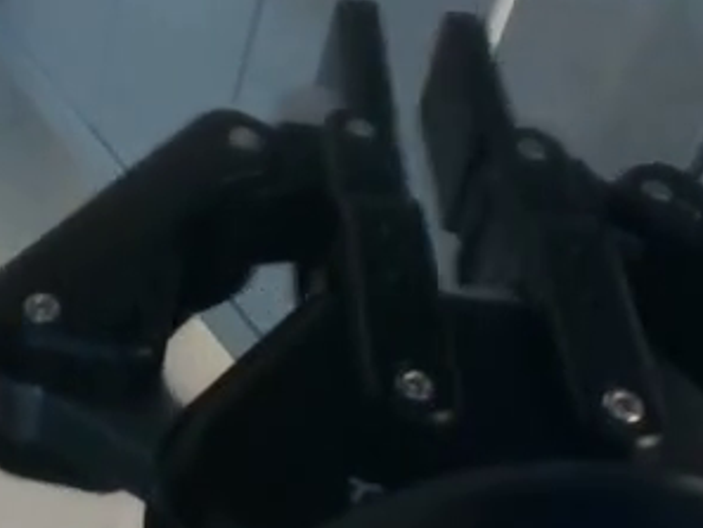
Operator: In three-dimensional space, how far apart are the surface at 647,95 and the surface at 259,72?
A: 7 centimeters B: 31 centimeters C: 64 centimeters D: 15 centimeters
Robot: D
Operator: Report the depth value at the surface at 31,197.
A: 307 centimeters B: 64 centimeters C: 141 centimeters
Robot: B
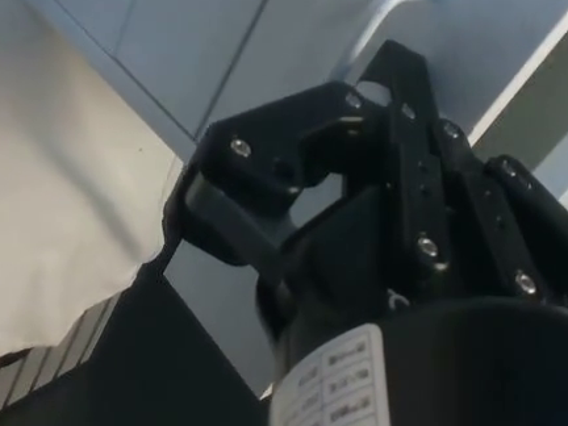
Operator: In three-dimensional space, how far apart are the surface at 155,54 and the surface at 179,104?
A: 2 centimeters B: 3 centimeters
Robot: B
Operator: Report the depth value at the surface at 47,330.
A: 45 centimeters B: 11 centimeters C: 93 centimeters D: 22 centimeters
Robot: C
